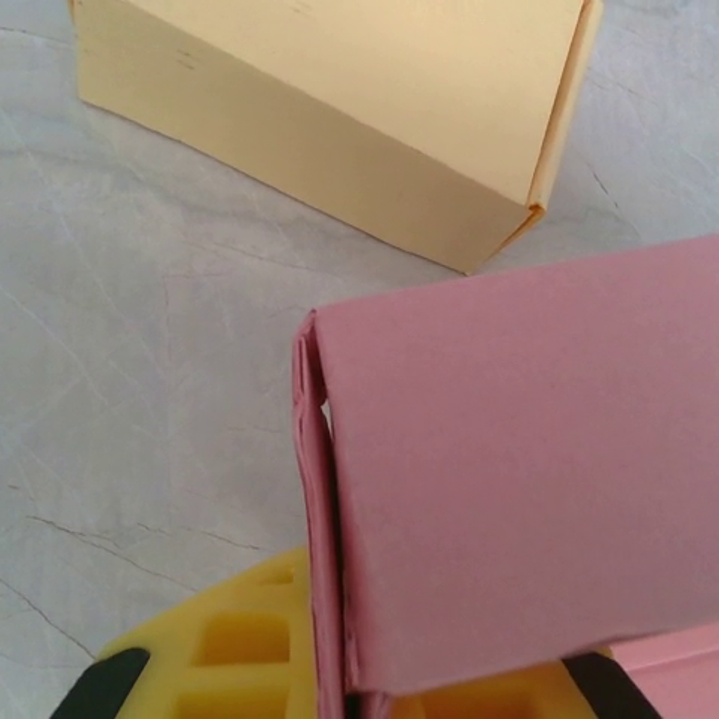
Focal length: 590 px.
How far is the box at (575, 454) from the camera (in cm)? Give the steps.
Actual size ~ 4.2 cm
Endpoints: (542, 267), (608, 642)
Size in pixels = sqrt((608 - 542)**2 + (642 - 267)**2) = 381 px
Distance from the camera = focal length * actual size / size in pixels = 590 * 4.2 / 381 = 6.5 cm
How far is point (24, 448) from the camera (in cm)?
16.1
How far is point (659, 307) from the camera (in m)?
0.069
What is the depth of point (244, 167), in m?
0.198
